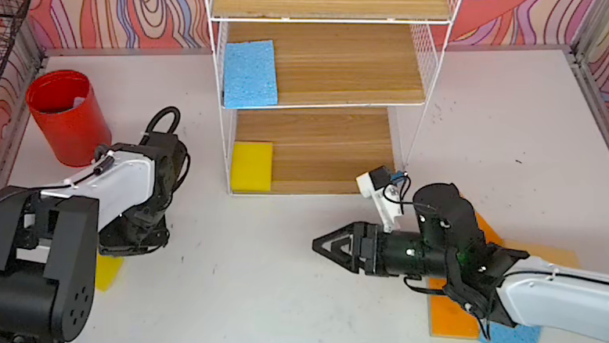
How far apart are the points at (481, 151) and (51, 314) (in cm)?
82.3
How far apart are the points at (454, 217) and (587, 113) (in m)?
0.646
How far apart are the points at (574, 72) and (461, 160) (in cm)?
37.4
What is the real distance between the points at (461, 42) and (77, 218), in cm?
99.3
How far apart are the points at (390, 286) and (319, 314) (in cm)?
12.2
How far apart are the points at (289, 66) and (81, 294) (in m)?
0.465
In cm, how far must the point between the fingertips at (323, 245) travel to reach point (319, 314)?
12.8
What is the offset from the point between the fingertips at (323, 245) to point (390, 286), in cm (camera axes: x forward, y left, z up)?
8.0, -11.1, -8.4
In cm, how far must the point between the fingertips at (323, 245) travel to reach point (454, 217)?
23.0
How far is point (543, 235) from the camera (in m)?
0.974
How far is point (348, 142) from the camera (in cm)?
107.5
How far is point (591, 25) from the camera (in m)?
1.230
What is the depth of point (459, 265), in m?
0.681
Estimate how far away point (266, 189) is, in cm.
98.4
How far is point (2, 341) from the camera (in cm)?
51.0
